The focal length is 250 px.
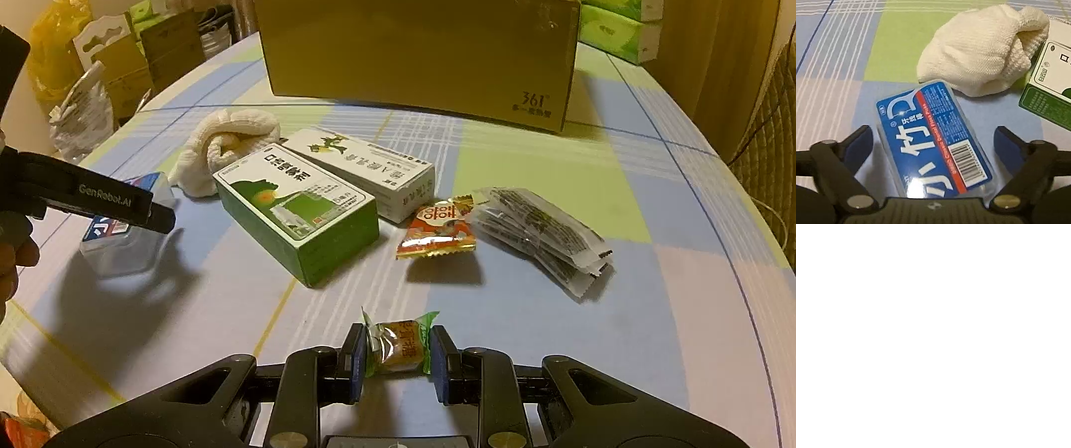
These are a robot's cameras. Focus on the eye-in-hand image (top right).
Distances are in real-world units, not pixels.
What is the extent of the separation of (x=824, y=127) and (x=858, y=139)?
0.078 metres

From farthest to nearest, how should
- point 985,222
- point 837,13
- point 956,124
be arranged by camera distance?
point 837,13 > point 956,124 > point 985,222

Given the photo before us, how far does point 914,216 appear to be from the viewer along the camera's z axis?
61 millimetres

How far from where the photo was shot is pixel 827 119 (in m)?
0.189

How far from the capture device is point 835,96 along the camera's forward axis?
200mm

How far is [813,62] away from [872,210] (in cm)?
19.9

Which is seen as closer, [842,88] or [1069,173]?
[1069,173]

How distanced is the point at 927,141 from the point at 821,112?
0.100m

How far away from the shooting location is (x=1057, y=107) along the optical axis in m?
0.168

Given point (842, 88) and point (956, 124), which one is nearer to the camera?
point (956, 124)

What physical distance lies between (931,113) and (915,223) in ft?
0.330

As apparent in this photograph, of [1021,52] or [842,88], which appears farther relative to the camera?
[842,88]

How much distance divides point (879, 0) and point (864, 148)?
0.661 ft

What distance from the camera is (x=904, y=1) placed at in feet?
0.866

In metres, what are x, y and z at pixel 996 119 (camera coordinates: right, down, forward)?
(0.048, 0.007, 0.187)

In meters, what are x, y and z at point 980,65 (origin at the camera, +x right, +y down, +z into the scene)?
(0.032, -0.031, 0.167)

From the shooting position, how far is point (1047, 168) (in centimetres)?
8.3

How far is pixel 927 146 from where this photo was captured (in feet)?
0.473

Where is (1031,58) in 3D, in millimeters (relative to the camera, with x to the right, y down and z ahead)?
(85, -44, 202)

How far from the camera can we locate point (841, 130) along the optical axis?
0.185 metres

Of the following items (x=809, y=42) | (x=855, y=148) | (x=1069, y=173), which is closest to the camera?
(x=1069, y=173)

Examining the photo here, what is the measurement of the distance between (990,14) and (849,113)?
13.2cm

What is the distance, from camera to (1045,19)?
182 mm
